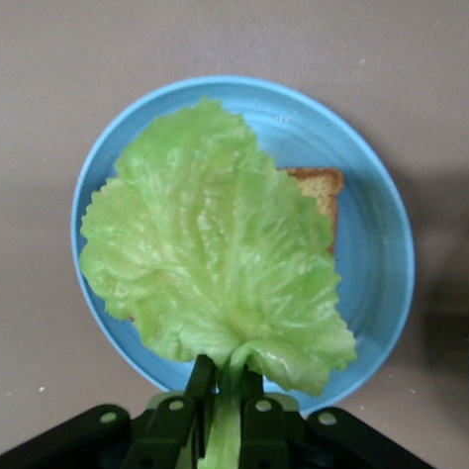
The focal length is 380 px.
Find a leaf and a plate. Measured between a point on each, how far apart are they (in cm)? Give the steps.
Leaf: pixel (210, 257), depth ≈ 14.5 cm
Plate: pixel (383, 267), depth ≈ 19.7 cm
Offset in the image plane ≈ 8.3 cm
Depth offset = 19.7 - 14.5 = 5.2 cm
Straight-line distance = √(offset in the image plane² + depth offset²) = √(8.3² + 5.2²) = 9.8 cm
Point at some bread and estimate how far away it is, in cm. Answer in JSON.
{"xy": [322, 189], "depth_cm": 19.5}
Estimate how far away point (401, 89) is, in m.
0.195
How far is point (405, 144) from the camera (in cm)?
20.0
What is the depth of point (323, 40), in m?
0.199
